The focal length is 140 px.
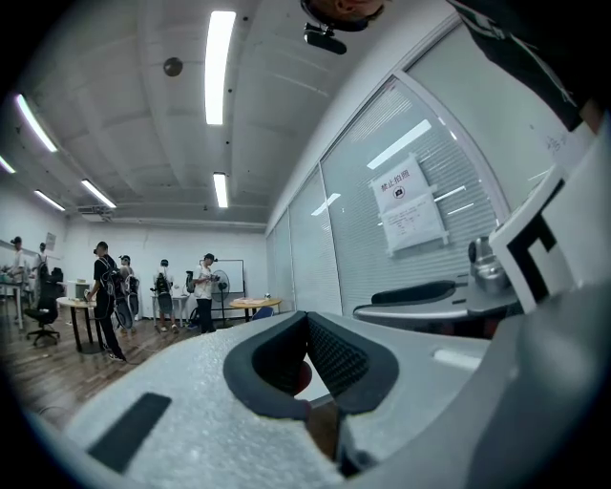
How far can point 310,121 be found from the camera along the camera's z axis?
1.885m

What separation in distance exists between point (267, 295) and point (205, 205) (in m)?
2.717

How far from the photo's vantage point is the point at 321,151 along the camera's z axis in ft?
4.997

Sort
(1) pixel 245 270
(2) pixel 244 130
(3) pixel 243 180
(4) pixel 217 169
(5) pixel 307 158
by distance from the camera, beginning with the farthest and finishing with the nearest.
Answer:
(1) pixel 245 270 > (3) pixel 243 180 > (4) pixel 217 169 > (2) pixel 244 130 > (5) pixel 307 158

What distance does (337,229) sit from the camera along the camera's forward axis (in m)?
1.260

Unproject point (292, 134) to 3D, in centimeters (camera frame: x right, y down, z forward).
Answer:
(-24.9, -199.9, 230.0)

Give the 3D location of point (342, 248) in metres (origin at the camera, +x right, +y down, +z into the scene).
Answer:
(0.305, 0.056, 1.196)

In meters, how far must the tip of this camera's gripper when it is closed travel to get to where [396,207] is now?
0.859

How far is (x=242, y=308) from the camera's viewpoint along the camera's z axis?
2172mm

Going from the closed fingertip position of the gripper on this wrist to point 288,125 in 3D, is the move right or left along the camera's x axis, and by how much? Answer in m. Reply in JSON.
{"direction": "left", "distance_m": 0.312}

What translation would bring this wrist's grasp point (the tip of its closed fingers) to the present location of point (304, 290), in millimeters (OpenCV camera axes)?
(-34, 587, 1726)

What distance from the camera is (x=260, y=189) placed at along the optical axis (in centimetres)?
386.5

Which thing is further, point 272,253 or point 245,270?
point 245,270

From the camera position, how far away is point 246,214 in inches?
168.95

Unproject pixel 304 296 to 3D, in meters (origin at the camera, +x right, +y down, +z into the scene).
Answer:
(-0.026, 0.718, 1.829)

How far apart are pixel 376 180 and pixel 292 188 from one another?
1694mm

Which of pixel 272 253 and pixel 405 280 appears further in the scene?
pixel 272 253

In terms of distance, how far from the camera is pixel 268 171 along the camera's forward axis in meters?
3.225

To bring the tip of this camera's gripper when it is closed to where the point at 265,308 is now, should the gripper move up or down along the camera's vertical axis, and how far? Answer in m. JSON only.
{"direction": "down", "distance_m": 0.814}

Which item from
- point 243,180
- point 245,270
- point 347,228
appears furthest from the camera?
point 245,270

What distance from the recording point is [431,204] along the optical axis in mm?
572

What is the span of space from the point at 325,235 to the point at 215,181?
2229mm

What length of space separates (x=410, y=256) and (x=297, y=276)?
159.7 cm

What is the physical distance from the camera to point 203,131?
194.7cm

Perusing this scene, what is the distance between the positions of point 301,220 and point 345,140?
44.92 inches

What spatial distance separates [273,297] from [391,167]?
3497 mm

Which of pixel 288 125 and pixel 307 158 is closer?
pixel 307 158
